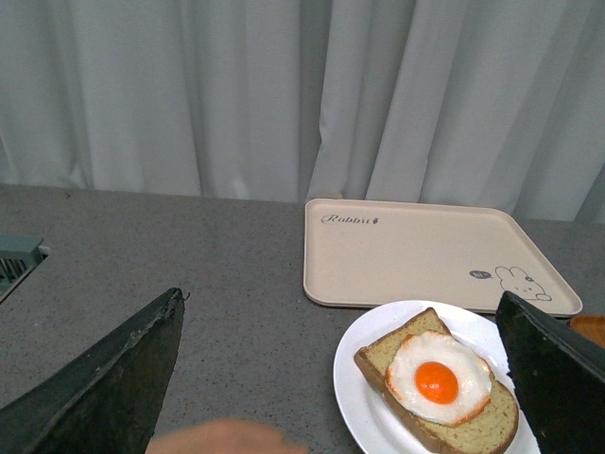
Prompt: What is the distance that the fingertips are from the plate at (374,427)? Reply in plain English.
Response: Measured from the fingertips, the plate at (374,427) is 287 mm away.

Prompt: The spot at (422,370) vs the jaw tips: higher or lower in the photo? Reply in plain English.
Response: In the photo, the spot at (422,370) appears lower than the jaw tips.

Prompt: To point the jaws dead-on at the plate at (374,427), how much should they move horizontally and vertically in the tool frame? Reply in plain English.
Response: Aligning the claw with the plate at (374,427) in the gripper's frame takes 55 mm to the right and 253 mm down.

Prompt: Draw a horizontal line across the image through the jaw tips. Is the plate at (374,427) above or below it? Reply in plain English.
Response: In the image, the plate at (374,427) is below the jaw tips.

